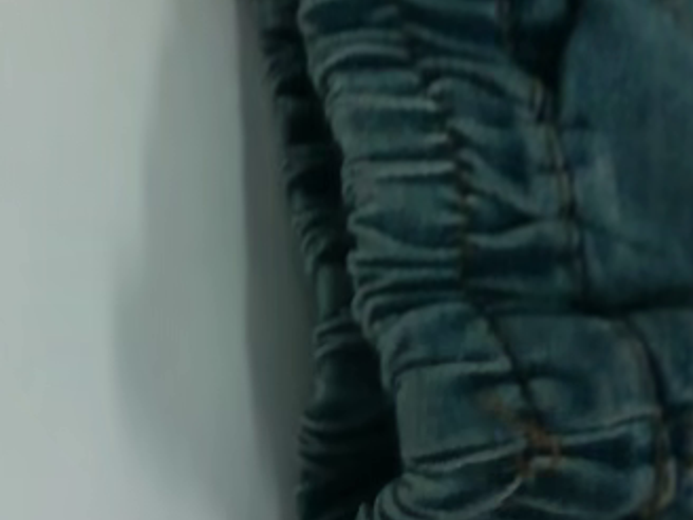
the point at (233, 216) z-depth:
211 mm
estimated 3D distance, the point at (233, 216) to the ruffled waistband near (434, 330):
39 mm
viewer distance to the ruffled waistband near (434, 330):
198 mm
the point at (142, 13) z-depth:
208 mm
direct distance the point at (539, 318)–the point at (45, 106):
84 mm
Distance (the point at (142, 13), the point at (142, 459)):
72 mm
